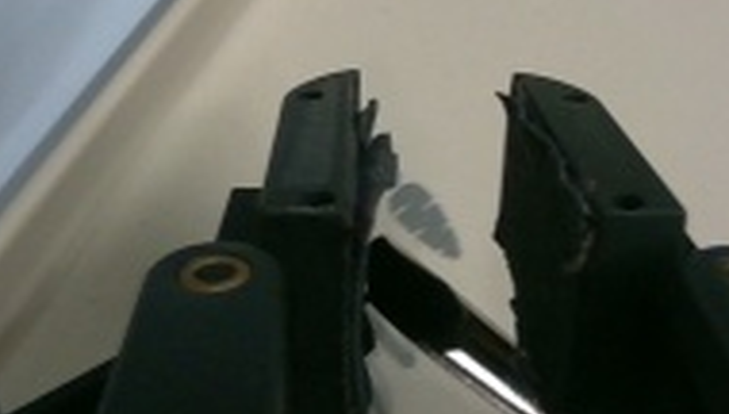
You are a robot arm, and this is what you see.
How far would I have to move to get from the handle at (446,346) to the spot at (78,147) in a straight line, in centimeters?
5
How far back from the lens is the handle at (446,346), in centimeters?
11
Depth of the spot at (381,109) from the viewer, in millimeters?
143
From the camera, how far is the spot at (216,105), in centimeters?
13
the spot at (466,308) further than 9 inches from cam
no
